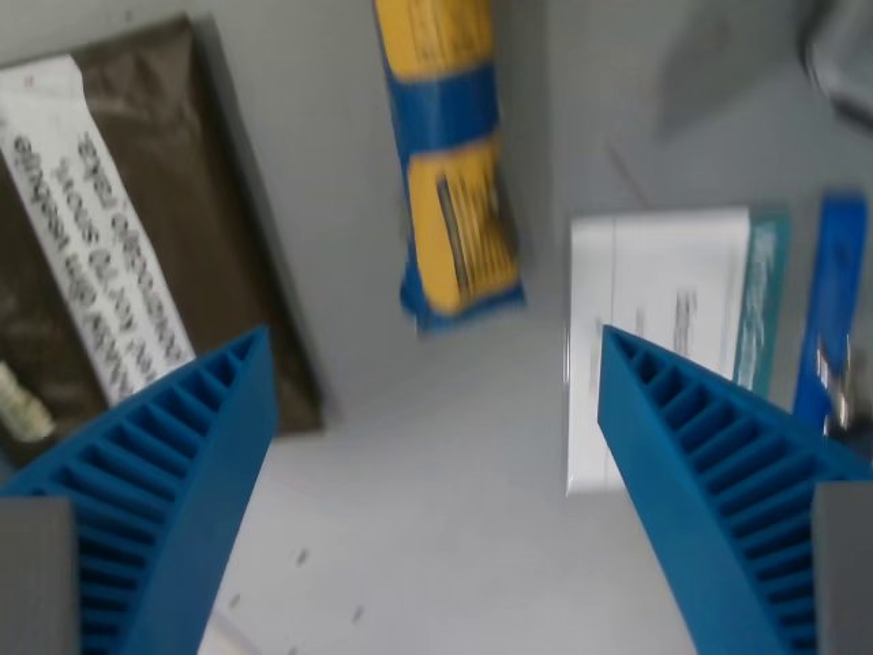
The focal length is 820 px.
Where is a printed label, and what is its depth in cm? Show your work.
Location: (96, 244)
Opposite edges: (41, 245), (133, 207)
Span in the image = √((133 - 41)² + (245 - 207)²) = 100 px
Real span ≈ 3.5 cm
Depth = focal length · real span / span in the image = 820 · 3.5 / 100 = 28.7 cm
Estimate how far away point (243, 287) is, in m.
0.284
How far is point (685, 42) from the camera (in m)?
0.256
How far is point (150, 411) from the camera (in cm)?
11.8
